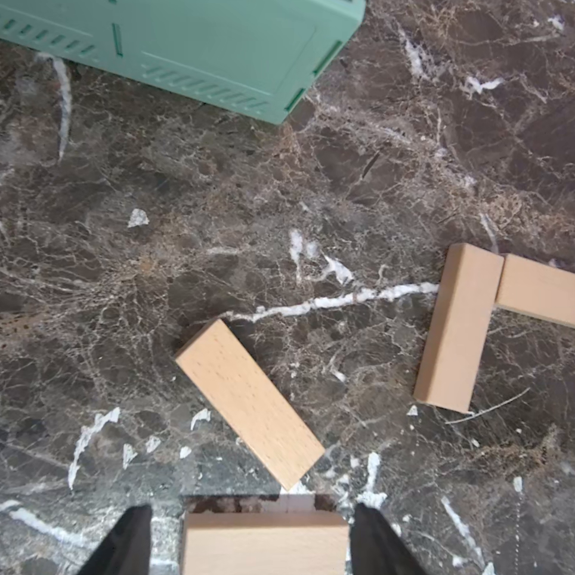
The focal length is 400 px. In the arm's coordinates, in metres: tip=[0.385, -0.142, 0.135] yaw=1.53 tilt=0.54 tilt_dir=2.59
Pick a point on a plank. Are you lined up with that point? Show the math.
Plank: at (215, 361)
Spot straight below the gripper: (189, 404)
Error right in the image ~ 0.011 m
Error up in the image ~ 0.022 m
Image right, in the arm's axes = (cos(yaw), sin(yaw)) = (cos(1.53), sin(1.53)) = (0.041, 0.999)
Image up, in the arm's axes = (-sin(yaw), cos(yaw)) = (-0.999, 0.041)
Move = error right * image right + error up * image up = 0.011 * (0.041, 0.999) + 0.022 * (-0.999, 0.041) = (-0.022, 0.012) m
Goal = tip + move = (0.385, -0.142) + (-0.022, 0.012) = (0.363, -0.130) m
Distance to move = sqrt((-0.022)**2 + 0.012**2) = 0.025 m
Lined up (within 0.02 m)? 0.025 >= 0.02, so no
